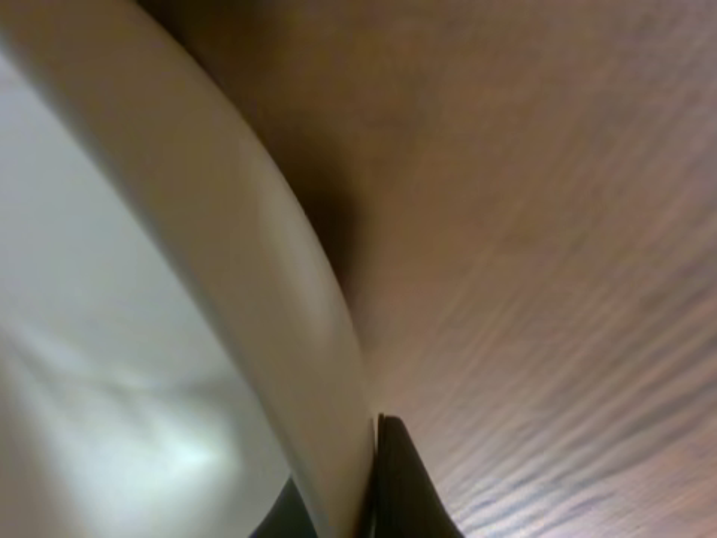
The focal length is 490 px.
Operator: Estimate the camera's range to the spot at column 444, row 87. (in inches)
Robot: About 3.6 in.
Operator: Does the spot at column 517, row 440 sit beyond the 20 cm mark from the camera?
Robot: No.
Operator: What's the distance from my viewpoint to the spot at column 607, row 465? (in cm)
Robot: About 12.2 cm.
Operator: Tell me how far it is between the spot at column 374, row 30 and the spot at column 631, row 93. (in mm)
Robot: About 47 mm.
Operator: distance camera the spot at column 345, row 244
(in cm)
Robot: About 11.6 cm.
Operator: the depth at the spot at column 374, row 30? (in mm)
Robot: About 91 mm.
